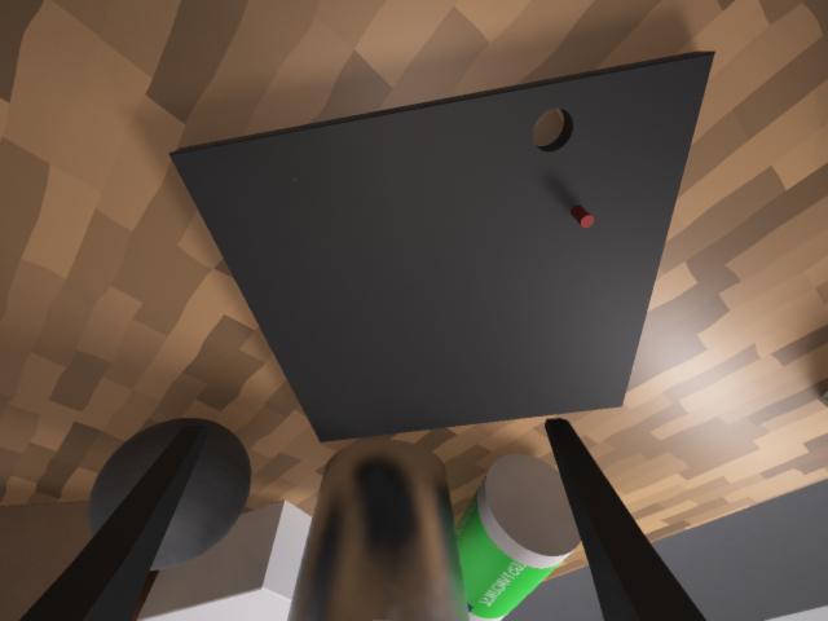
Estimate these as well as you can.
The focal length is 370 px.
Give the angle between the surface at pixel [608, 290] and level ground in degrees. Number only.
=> 0
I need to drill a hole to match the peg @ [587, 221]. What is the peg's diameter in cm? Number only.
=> 0.4
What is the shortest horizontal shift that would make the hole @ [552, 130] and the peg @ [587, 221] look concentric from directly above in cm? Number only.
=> 2.9
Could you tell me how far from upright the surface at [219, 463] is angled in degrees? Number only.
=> 1
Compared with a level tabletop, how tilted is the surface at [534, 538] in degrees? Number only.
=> 90
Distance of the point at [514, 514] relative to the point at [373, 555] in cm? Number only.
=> 7.9
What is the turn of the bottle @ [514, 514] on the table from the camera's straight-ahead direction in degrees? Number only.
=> 13
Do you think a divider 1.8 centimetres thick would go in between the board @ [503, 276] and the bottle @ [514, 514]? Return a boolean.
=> true
